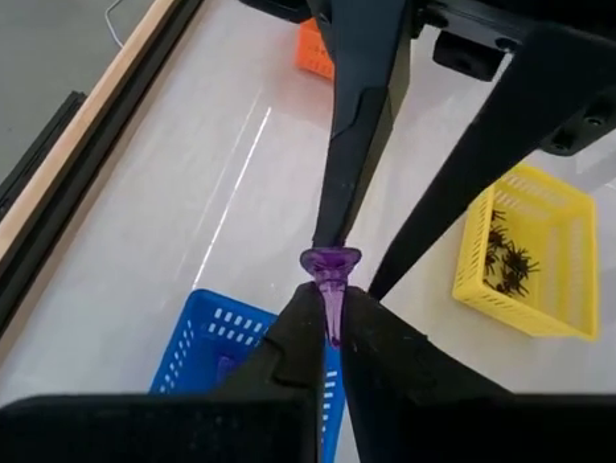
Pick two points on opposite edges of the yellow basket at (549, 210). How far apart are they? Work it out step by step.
Physical span ≈ 15.5 cm
Opposite edges: (524, 330), (536, 168)
Apparent span = √((536 - 524)² + (330 - 168)²) = 162 px
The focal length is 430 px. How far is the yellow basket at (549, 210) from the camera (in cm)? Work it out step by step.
Depth = focal length × physical span / apparent span = 430 × 15.5 / 162 = 41.1 cm
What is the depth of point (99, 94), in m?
0.365
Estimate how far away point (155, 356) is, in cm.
30.2
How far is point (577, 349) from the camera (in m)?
0.400
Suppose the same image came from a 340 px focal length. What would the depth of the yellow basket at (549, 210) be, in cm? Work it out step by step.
Depth = focal length × physical span / apparent span = 340 × 15.5 / 162 = 32.5 cm
